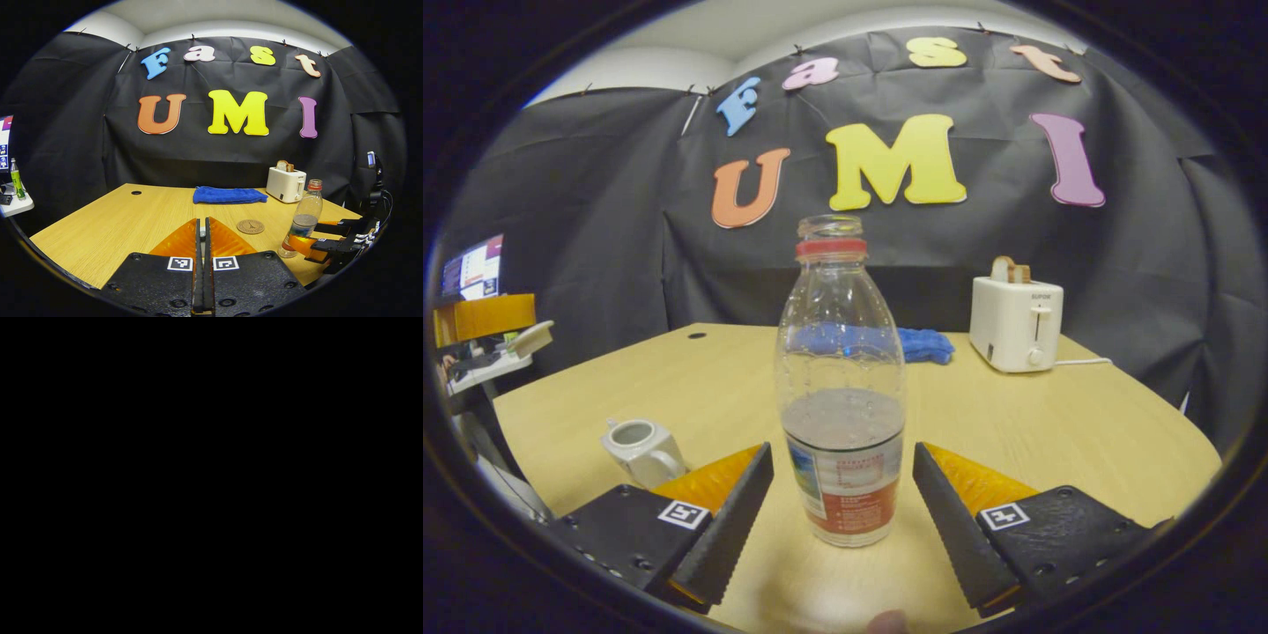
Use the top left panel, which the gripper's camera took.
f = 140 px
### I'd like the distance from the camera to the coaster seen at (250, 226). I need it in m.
0.370 meters

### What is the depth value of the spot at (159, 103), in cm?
76.1 centimeters

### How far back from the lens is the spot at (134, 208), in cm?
43.5 centimeters

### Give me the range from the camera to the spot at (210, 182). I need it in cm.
74.3 centimeters

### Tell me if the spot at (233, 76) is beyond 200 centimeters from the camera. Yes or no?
No

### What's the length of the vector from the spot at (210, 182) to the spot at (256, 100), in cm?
58.8 centimeters

